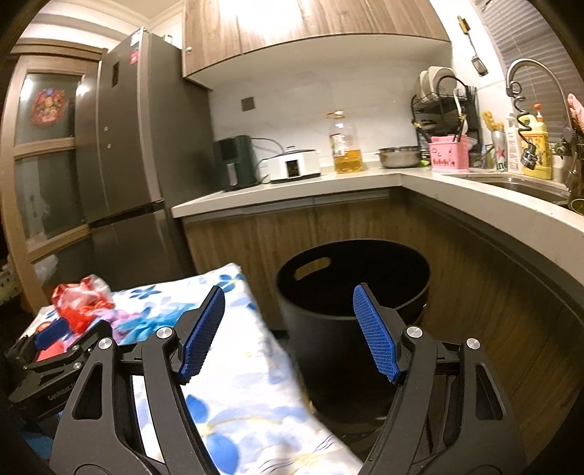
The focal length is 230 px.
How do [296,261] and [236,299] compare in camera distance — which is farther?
[236,299]

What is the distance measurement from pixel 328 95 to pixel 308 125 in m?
0.242

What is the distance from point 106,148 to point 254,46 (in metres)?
0.904

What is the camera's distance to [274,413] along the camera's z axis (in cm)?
17.2

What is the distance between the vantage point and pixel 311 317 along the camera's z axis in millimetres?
217

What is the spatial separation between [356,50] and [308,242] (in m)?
1.144

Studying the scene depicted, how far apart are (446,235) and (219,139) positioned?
1.401 metres

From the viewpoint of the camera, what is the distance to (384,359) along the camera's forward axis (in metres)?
0.071

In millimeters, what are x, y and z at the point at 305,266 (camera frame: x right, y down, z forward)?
(31, 64, 421)

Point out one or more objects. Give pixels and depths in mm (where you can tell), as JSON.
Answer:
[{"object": "sink tap", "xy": [552, 73]}, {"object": "oil bottle", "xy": [345, 144], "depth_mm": 1055}, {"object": "dish rack", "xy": [443, 104], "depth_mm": 787}, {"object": "white cooker", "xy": [294, 166], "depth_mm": 1028}, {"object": "tall grey fridge", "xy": [123, 145], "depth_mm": 746}, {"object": "air fryer", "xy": [233, 162], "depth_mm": 1136}]

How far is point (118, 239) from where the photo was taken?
90.9cm

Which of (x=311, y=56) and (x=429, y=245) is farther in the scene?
(x=311, y=56)

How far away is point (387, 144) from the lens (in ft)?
3.936

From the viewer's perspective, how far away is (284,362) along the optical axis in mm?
289

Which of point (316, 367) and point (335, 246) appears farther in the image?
point (335, 246)

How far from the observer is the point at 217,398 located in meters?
0.190

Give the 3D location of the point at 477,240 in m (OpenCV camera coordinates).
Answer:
(0.363, 0.016, 0.312)

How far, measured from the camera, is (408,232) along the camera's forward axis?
76.7cm
